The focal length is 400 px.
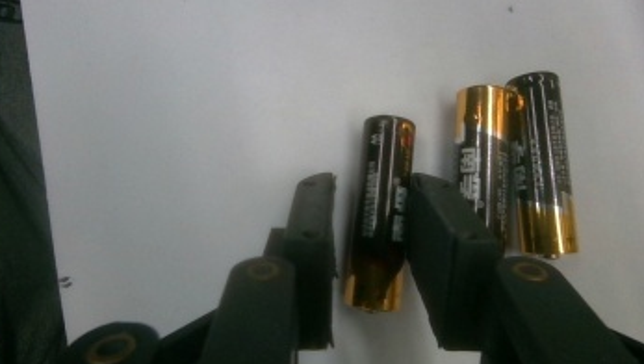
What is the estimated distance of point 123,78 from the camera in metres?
0.118

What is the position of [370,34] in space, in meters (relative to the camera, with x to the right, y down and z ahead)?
(0.015, -0.044, 0.120)

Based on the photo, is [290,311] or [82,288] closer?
[290,311]

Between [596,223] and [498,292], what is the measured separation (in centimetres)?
7.0

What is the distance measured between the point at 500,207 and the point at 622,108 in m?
0.056

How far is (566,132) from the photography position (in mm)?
115

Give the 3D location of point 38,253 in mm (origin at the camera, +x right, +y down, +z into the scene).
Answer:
(-133, 34, 192)

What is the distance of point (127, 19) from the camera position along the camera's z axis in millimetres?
120

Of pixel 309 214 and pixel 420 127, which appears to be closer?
pixel 309 214

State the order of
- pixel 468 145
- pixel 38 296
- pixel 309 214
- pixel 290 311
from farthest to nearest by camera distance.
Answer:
pixel 38 296 > pixel 468 145 > pixel 309 214 > pixel 290 311

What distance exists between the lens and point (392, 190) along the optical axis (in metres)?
0.091

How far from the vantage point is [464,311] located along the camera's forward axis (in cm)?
7.1

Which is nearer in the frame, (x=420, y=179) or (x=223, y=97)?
(x=420, y=179)

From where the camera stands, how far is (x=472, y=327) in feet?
0.234

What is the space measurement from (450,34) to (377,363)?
0.097 m

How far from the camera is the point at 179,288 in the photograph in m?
0.111

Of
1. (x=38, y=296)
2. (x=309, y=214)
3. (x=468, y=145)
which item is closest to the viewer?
(x=309, y=214)

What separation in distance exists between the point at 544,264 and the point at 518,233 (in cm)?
4.2

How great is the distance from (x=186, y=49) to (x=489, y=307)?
0.105 meters

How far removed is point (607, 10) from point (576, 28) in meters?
0.012

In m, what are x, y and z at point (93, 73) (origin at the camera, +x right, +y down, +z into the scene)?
(-0.066, -0.032, 0.118)

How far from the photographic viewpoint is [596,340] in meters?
0.051

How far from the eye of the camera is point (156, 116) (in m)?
0.117
